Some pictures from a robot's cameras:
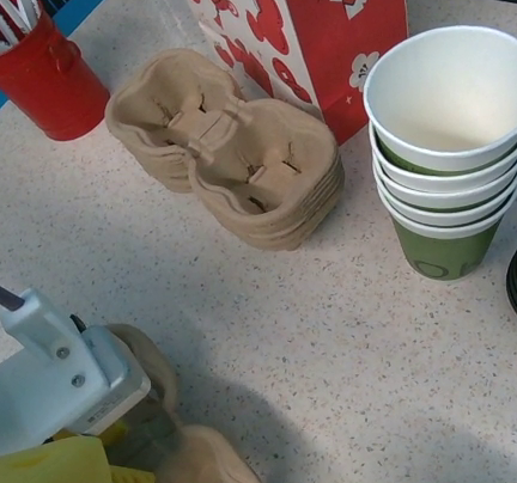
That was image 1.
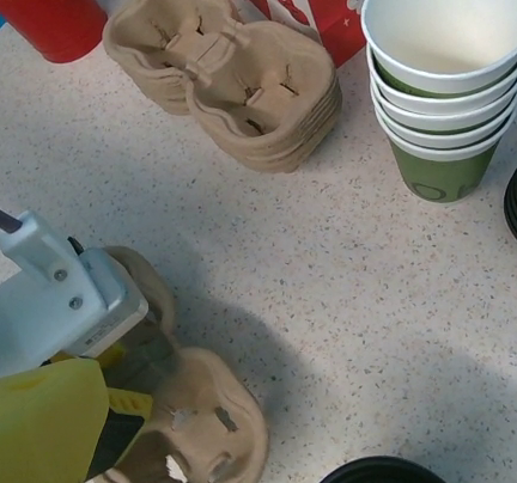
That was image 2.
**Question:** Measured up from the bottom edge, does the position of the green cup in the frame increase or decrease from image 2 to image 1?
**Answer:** Decrease.

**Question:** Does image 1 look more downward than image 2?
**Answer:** No.

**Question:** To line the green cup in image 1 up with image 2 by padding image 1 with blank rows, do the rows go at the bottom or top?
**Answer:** Bottom.

